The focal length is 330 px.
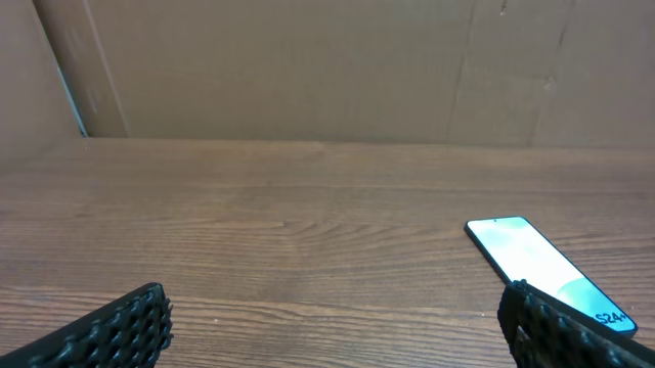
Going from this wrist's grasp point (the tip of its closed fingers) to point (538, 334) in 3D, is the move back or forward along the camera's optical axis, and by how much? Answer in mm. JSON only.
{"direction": "back", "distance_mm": 22}

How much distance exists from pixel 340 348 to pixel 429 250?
0.150m

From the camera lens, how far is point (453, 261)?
1.137 ft

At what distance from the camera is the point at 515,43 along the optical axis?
1.709 feet

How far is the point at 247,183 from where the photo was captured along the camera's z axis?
0.489 m

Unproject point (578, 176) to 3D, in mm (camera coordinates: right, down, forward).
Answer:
(381, -13, 501)

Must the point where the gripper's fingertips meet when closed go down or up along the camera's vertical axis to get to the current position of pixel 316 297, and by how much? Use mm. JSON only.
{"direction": "down", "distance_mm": 71}

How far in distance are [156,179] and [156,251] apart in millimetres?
181

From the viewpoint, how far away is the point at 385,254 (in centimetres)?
35.7

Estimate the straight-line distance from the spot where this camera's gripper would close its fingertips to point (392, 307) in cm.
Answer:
22.3

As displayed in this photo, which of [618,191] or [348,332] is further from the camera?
[618,191]

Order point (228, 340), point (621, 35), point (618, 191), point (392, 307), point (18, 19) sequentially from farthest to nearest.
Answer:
point (18, 19), point (621, 35), point (618, 191), point (392, 307), point (228, 340)

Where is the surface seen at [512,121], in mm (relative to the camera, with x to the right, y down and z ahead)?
(323, -112, 581)

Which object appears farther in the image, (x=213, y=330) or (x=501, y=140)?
(x=501, y=140)

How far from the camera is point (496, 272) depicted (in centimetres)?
33.1

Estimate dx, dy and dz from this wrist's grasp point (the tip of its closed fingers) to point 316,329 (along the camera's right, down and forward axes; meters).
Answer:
(-0.009, 0.088, 0.183)

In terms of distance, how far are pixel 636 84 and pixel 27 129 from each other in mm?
1043

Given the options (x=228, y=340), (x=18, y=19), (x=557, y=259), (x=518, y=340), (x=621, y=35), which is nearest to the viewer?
(x=518, y=340)

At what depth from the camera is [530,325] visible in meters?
0.077

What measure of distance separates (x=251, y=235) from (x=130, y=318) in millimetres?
309

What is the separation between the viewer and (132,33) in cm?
58.2

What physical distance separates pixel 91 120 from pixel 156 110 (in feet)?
0.497

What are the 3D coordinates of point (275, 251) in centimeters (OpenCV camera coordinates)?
(-5.7, 7.3, 36.2)

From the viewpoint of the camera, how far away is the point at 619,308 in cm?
28.3

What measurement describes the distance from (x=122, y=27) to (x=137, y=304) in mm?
663

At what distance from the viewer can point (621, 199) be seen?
1.449 feet
